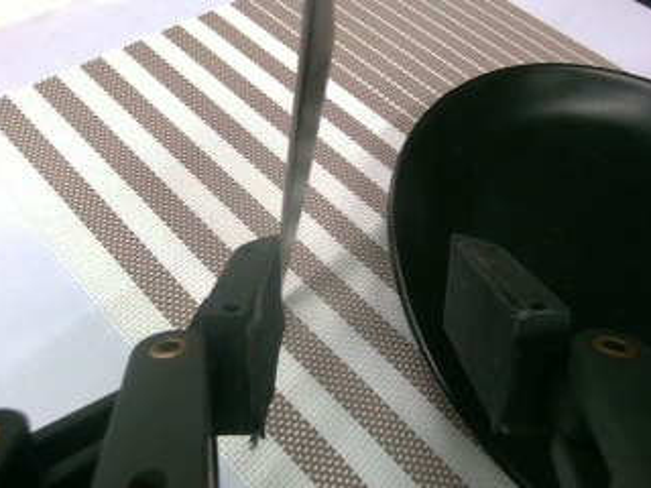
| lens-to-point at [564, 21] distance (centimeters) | 28.5 |
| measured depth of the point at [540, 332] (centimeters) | 6.9 |
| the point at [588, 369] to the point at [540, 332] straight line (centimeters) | 0.9 |
